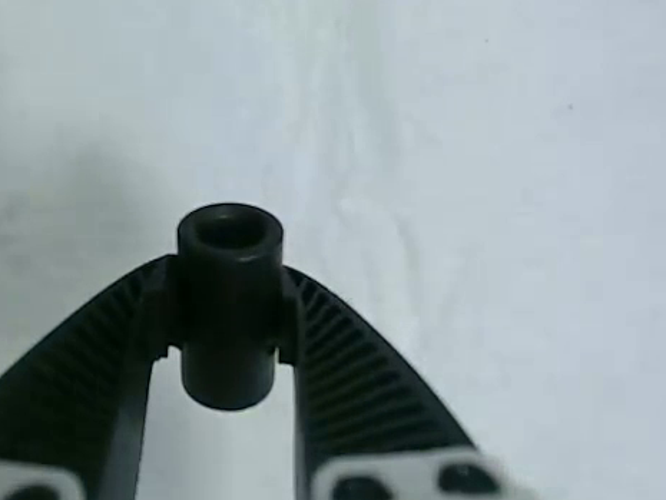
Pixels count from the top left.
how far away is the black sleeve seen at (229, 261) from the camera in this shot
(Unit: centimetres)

It's 12.0 cm away.

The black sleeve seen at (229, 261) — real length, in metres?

I'd put the black sleeve seen at (229, 261) at 0.043 m.

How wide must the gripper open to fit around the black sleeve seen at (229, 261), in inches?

Around 0.9 in, I'd say.

